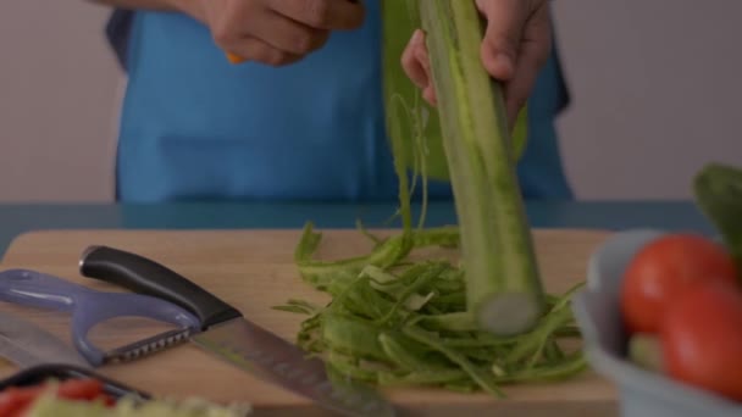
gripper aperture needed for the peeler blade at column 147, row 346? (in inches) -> Around 0.5 inches, I'd say.
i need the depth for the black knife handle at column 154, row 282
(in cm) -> It's roughly 123.5 centimetres from the lens.
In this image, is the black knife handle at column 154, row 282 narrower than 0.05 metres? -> Yep.
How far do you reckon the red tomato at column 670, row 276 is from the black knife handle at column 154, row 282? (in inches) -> Estimated: 20.2 inches.
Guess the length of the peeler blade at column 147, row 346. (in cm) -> Around 6.5 centimetres, longest side.
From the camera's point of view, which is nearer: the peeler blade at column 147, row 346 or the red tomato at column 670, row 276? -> the red tomato
